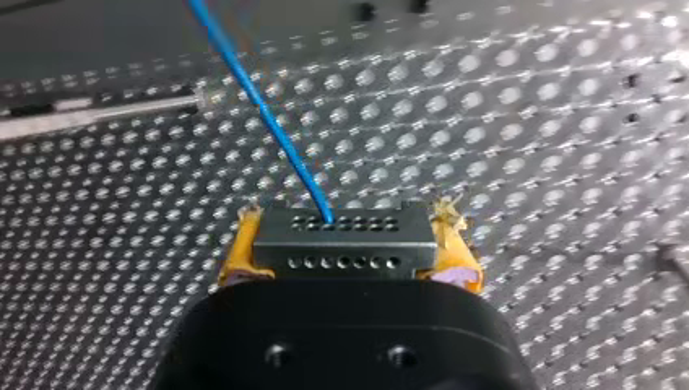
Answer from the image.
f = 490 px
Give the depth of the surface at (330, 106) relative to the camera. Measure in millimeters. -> ~323 mm
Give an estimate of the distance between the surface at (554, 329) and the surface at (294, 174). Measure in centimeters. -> ~20 cm
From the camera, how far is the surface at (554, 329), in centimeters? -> ~32 cm
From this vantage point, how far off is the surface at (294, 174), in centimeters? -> ~35 cm
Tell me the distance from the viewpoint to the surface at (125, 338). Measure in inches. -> ~17 in
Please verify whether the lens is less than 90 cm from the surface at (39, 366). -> yes
